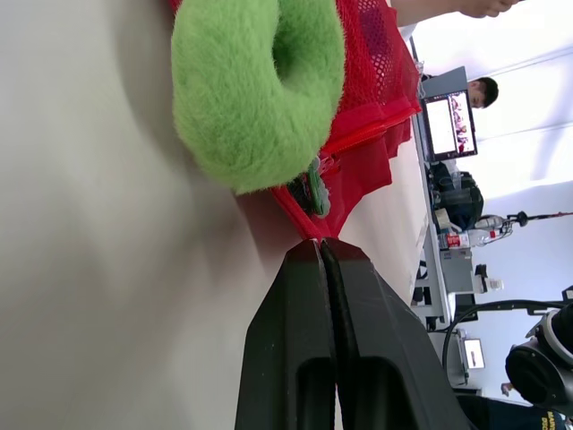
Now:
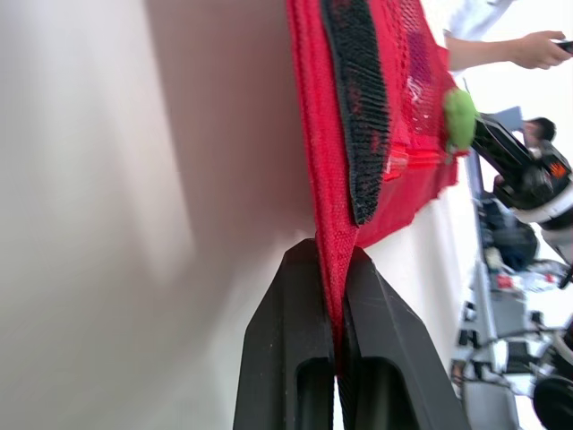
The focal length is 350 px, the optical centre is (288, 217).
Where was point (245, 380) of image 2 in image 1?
on the gripper
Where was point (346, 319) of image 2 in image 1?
on the gripper
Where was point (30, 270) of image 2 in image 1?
out of view
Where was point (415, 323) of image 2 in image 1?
on the gripper
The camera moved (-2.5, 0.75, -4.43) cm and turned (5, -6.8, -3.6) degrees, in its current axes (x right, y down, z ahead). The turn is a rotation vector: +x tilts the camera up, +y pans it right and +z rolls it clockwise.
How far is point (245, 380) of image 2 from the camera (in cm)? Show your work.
In image 1: it moves with the camera, so can't triangulate
Depth ≈ 5.9 cm
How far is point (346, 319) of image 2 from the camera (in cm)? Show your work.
In image 1: it moves with the camera, so can't triangulate
Depth ≈ 6.4 cm
